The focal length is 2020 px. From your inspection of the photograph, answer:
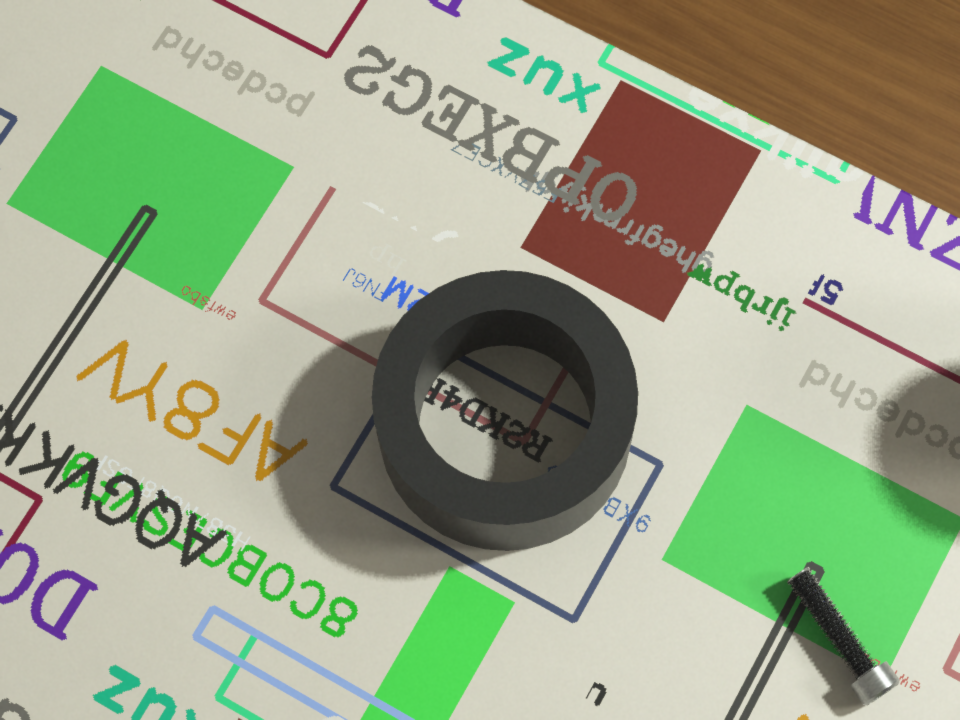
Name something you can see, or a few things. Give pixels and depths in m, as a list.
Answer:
- bolt (844, 640): 0.848 m

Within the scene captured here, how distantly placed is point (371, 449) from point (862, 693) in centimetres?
23.5

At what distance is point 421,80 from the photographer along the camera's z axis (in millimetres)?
945

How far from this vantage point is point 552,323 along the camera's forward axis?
2.812 ft

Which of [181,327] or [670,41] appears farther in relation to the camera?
[670,41]

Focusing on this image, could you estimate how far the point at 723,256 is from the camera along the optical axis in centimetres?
91.6

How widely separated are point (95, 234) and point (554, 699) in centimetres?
29.7

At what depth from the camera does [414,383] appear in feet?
2.78

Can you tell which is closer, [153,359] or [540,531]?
[540,531]

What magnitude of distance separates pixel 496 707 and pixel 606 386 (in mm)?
144

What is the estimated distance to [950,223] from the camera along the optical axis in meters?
0.92

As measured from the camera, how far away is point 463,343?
2.908 feet

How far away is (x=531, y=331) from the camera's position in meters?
0.88

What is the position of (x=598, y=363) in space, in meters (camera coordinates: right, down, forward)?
(0.050, 0.001, 0.850)

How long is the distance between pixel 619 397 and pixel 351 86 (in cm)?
21.1

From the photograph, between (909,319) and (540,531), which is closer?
(540,531)

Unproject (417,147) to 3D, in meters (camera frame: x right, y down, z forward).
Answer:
(-0.029, -0.098, 0.935)

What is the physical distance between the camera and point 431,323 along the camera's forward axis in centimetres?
85.7
